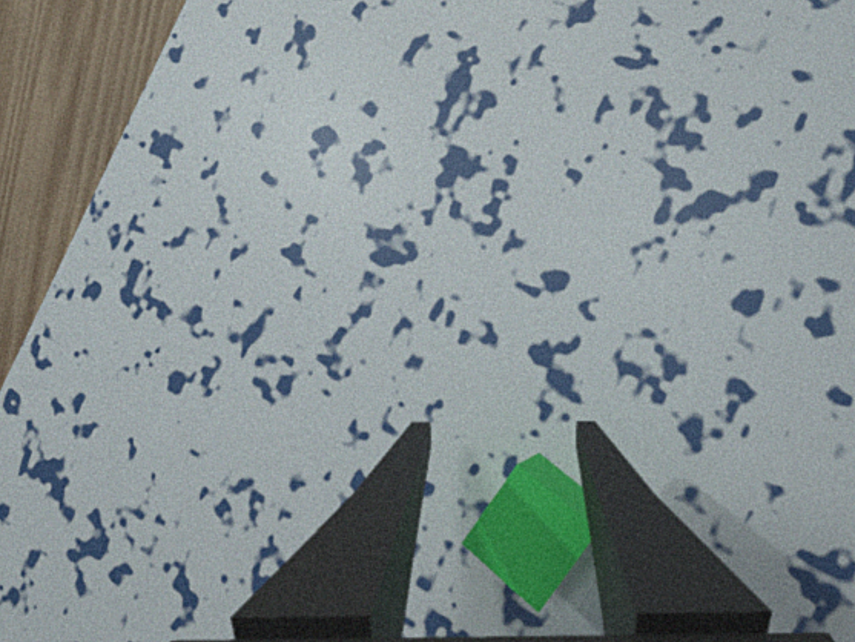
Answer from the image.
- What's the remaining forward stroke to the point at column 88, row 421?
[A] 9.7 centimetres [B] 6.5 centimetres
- [B]
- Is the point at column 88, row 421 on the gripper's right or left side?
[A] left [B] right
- [A]
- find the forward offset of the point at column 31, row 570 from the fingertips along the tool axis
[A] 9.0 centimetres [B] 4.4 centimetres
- [B]
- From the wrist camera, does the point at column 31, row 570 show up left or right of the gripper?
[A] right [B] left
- [B]
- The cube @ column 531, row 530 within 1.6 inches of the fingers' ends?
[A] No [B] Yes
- [B]
